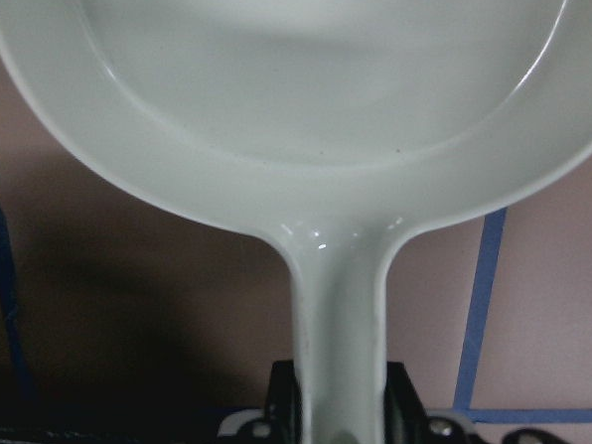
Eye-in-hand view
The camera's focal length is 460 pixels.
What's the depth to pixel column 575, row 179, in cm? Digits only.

21.8

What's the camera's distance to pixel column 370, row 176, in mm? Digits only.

192

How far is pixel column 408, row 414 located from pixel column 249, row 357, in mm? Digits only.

136

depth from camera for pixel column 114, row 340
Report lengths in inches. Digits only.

9.5

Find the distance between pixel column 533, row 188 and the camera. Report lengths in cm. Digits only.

14.1

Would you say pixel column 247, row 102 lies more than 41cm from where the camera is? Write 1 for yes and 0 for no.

0

